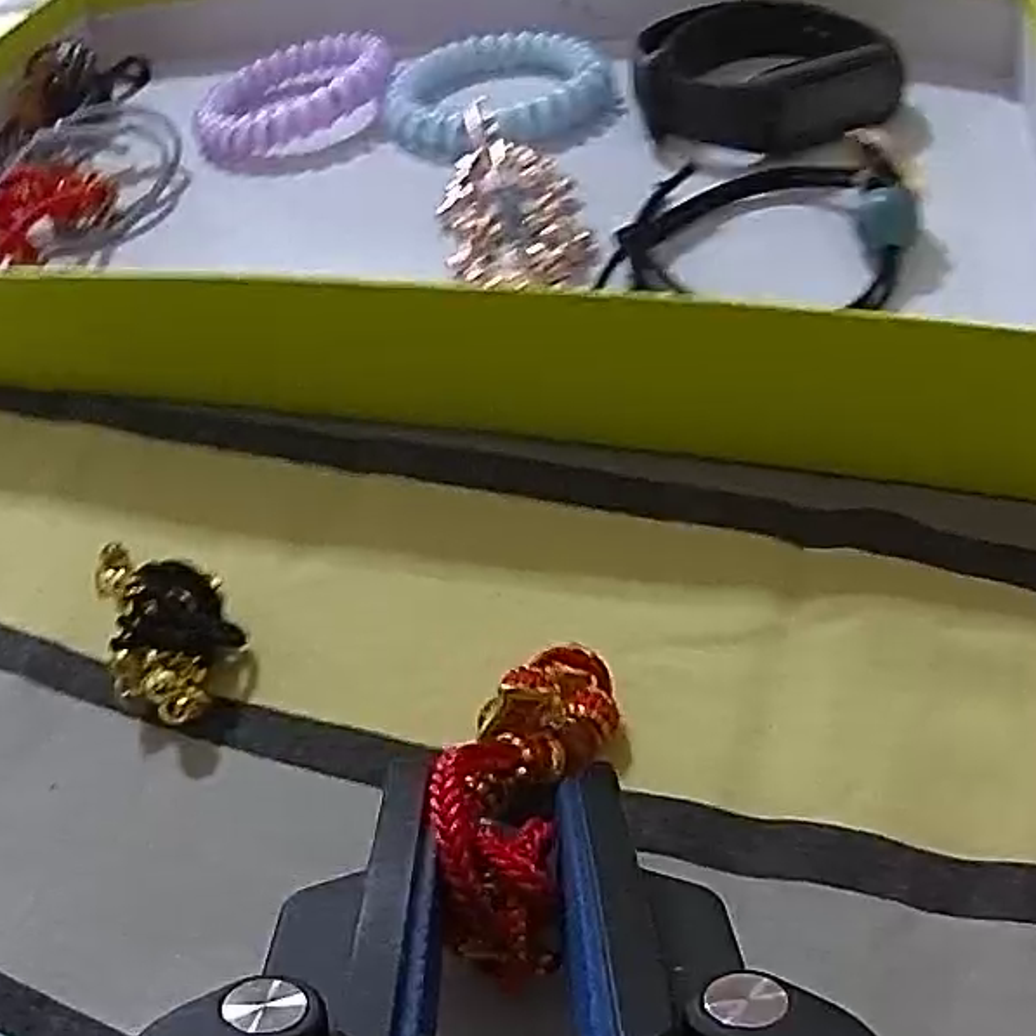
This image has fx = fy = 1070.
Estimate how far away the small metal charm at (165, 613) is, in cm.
15.9
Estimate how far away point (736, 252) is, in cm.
19.4
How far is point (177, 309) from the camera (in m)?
0.168
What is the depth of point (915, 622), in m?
0.142
